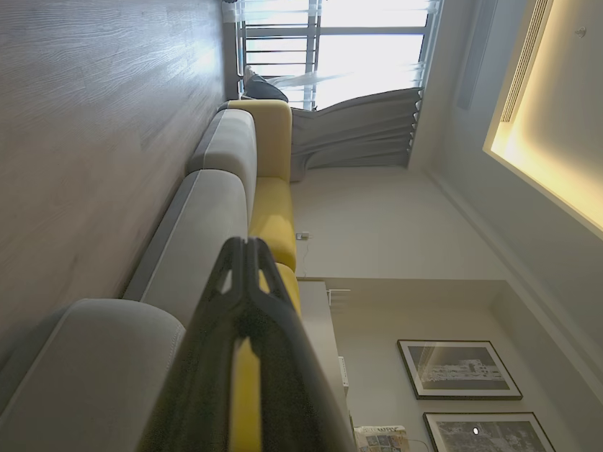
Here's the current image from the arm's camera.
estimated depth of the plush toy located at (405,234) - not in the image
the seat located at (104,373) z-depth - 52 centimetres
